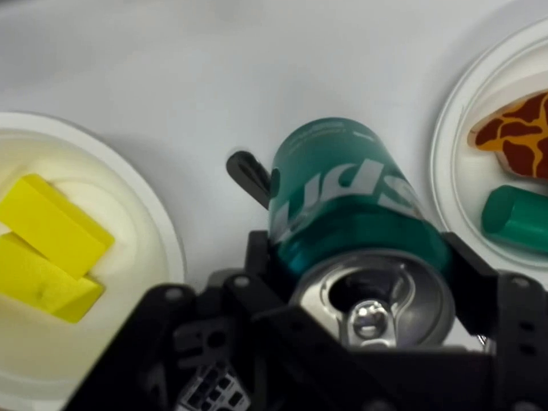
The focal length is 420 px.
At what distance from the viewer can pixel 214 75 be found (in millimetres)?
230

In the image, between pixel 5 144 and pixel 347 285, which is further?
pixel 5 144

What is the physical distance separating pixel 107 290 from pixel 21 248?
5.2 cm

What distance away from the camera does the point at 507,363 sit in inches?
3.18

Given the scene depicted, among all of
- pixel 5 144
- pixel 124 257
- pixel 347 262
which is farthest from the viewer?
pixel 124 257

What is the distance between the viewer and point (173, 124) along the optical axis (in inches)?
9.31

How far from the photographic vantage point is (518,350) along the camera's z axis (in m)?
0.086

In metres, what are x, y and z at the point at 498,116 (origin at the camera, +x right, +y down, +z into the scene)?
(0.121, -0.048, 0.226)

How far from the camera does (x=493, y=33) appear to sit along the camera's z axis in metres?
0.221

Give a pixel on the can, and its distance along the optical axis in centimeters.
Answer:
(343, 193), 14.0 centimeters

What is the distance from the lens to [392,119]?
0.233 m

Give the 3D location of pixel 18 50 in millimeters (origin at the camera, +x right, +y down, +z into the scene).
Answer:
(-140, -85, 229)

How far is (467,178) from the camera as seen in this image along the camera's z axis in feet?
0.792

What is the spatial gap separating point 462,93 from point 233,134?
0.124m

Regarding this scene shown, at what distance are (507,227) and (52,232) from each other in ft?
0.805

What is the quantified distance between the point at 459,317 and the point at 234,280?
0.077 m

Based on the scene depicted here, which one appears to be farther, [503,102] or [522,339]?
[503,102]

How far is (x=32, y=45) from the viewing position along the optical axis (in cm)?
22.9
